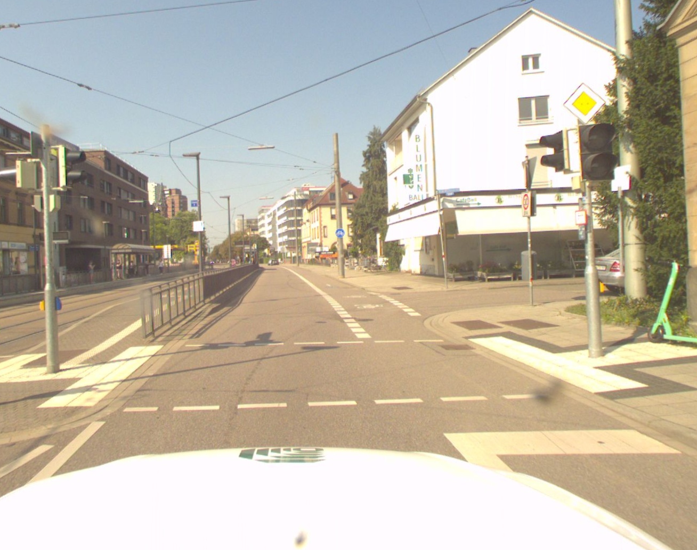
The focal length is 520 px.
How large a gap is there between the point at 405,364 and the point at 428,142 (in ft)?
78.4

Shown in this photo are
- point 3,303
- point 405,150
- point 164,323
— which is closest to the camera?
point 3,303

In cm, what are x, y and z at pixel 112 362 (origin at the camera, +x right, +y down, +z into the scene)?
(-355, 129, 730)

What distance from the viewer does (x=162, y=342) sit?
8.98m

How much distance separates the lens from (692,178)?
784 centimetres

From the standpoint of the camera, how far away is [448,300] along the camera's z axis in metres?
15.7

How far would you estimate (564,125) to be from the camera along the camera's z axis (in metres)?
28.6

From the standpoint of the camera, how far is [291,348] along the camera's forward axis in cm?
856

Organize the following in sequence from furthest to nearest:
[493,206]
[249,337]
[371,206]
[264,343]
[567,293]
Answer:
[371,206]
[493,206]
[567,293]
[249,337]
[264,343]

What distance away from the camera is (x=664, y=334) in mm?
7927

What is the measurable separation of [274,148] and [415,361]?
27158 millimetres

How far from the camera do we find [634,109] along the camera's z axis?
10031 millimetres

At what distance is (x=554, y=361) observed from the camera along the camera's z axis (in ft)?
24.6

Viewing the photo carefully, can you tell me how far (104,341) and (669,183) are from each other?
10.5 m

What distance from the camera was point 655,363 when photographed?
709cm

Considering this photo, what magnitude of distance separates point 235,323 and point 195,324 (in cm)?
90

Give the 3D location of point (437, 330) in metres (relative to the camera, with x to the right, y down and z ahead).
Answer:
(1.63, 1.08, 10.62)

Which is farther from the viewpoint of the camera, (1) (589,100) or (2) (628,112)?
(2) (628,112)

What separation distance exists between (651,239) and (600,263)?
4.81 metres

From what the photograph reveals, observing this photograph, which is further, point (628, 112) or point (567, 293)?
point (567, 293)

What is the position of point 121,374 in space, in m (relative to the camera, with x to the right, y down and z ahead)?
(-3.03, 1.30, 6.50)

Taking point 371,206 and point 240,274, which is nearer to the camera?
point 240,274

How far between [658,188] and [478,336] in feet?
12.8
